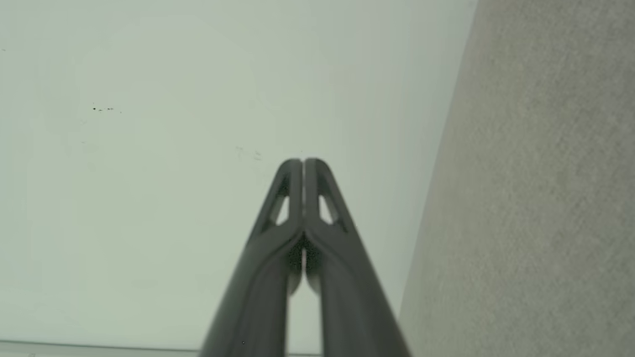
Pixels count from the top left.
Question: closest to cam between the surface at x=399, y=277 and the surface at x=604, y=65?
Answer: surface at x=604, y=65

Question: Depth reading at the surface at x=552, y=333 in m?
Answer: 0.239

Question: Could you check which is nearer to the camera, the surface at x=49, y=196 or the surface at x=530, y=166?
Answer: surface at x=530, y=166

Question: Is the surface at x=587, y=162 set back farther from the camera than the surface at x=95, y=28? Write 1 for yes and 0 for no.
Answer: 0

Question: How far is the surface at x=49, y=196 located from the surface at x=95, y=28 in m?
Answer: 0.343

